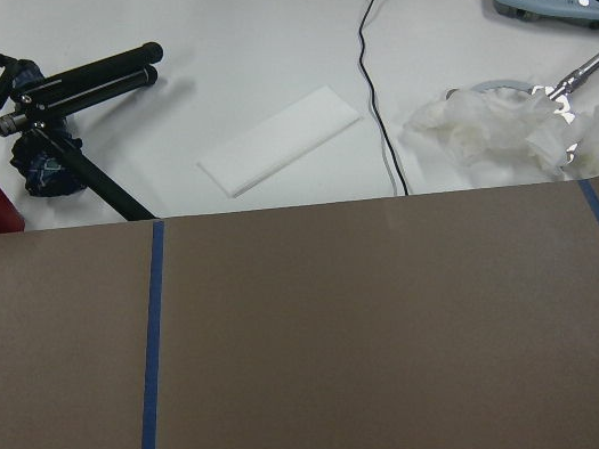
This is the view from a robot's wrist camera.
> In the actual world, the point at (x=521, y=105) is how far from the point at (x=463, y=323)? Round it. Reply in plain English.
Close to 31cm.
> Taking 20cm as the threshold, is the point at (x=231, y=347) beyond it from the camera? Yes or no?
yes
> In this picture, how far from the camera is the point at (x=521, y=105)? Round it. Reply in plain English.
Looks like 62cm.
